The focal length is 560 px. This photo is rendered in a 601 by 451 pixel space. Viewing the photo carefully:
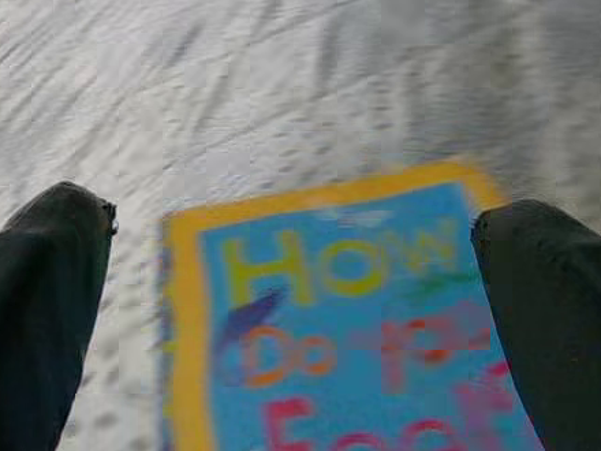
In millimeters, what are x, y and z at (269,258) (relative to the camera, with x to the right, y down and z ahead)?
(-15, 16, 273)

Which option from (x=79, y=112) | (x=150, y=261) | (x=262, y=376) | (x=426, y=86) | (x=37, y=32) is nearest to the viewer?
(x=262, y=376)

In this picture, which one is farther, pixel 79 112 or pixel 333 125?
pixel 79 112

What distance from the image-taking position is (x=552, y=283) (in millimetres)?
80

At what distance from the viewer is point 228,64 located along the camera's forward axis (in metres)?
0.420

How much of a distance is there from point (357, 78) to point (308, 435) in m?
0.250

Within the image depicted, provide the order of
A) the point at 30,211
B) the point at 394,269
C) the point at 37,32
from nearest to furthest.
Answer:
the point at 30,211
the point at 394,269
the point at 37,32

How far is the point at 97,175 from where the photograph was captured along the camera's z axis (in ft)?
1.146

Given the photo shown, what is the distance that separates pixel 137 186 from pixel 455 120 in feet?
0.651

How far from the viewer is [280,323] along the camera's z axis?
0.812 ft

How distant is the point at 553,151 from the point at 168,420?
244 millimetres

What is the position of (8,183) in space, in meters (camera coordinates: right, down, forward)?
(-0.197, -0.028, 0.359)

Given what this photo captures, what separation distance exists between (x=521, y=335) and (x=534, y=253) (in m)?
0.016

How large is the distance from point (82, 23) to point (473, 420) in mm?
491

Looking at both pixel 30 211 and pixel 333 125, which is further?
pixel 333 125

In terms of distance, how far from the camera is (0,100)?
441mm

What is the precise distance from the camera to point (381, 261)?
10.47 inches

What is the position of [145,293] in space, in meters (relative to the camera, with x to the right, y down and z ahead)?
(-0.078, 0.034, 0.277)

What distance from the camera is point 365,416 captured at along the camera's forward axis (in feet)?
0.708

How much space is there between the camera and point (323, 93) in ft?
1.237

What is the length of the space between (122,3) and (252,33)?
17.6 centimetres

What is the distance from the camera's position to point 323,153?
33.3 cm

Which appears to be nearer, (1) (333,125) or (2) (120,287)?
(2) (120,287)
